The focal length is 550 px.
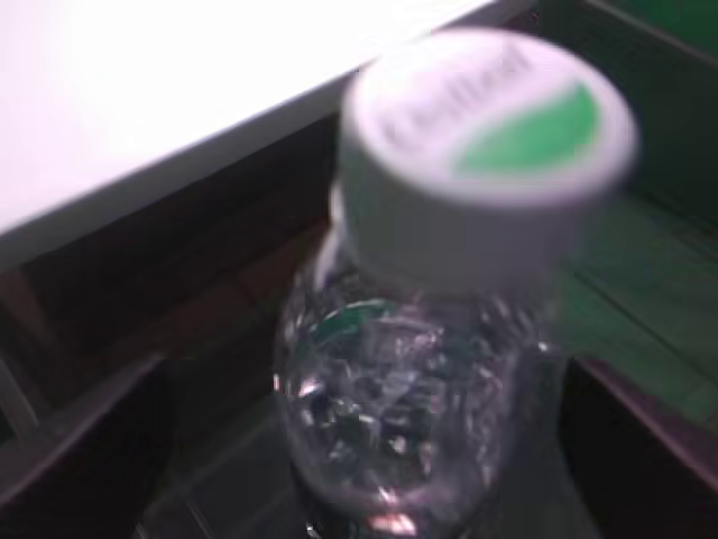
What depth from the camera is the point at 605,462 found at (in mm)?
102

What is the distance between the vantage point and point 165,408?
11.7 centimetres

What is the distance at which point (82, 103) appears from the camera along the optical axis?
0.779 feet

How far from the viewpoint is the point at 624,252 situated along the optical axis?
0.527 meters

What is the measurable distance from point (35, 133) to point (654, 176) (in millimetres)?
526

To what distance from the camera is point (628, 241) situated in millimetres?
535

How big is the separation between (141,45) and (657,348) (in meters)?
0.436

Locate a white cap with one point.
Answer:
[486, 158]

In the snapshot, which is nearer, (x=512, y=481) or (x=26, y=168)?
(x=26, y=168)

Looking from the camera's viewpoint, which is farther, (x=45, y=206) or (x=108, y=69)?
(x=108, y=69)

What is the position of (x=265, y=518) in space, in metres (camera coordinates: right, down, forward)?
(-0.067, 0.190, 0.397)

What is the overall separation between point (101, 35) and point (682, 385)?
1.519 ft

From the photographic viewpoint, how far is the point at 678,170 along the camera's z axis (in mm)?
522

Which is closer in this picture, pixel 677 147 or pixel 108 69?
pixel 108 69

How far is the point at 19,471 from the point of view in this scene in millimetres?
74

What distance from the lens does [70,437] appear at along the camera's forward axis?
0.084 metres

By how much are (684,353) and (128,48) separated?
0.456 m

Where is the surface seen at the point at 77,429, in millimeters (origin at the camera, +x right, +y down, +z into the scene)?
(-43, 27, 86)
